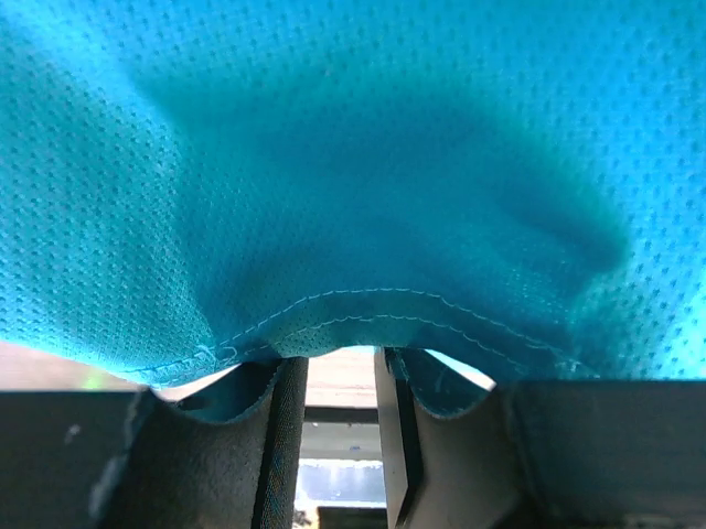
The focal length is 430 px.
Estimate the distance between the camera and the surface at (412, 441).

69 mm

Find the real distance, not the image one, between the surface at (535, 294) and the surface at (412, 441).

36 mm

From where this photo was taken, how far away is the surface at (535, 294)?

81 mm

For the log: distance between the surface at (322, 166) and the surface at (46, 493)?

57 mm

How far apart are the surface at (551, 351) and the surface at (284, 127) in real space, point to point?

66 mm

